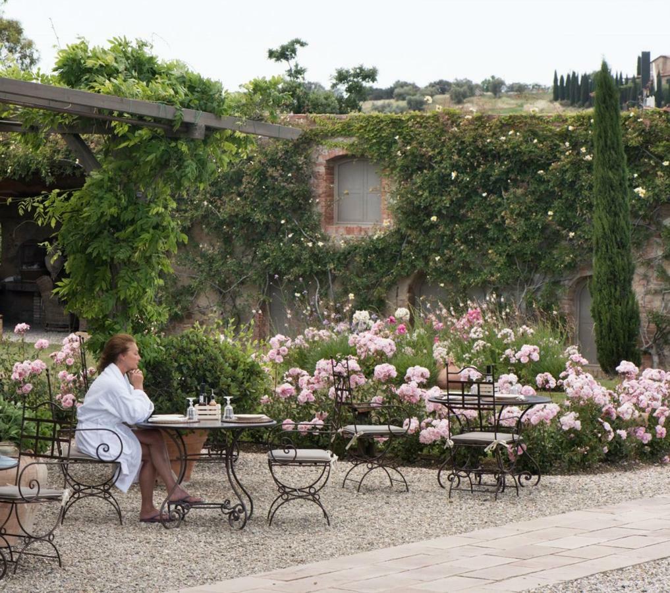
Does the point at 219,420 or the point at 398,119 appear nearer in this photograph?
the point at 219,420

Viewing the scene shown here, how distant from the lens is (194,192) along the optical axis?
101 ft

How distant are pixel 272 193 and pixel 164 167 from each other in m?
15.9

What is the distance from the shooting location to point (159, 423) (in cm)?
1121

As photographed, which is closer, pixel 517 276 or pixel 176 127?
pixel 176 127

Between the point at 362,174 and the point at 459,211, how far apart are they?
225cm

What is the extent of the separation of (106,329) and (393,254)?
48.1 ft

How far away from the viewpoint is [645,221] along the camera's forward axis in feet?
86.1

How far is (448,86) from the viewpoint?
67345 millimetres

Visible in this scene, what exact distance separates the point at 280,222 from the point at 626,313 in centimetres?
694

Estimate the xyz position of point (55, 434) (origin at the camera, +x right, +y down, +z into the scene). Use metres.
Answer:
(-1.80, 0.89, 12.55)

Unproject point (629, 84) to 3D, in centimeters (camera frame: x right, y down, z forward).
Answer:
(614, -443, 4062)

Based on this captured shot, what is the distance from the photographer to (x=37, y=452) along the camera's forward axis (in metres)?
11.5

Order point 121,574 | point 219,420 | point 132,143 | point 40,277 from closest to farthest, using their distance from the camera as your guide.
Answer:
1. point 121,574
2. point 219,420
3. point 132,143
4. point 40,277

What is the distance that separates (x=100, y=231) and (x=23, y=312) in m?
24.6

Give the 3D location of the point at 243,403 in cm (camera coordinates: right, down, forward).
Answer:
(-71, 83, 1503)

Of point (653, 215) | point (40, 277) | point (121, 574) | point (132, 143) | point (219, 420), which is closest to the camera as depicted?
point (121, 574)

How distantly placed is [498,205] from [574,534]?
56.0 ft

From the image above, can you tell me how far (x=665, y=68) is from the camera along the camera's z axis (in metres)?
40.2

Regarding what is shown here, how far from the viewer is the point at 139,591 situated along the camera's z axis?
8.41 m

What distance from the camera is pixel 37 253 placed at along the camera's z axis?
3880 cm

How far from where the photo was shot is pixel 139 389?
12.1m

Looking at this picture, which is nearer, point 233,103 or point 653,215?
point 233,103
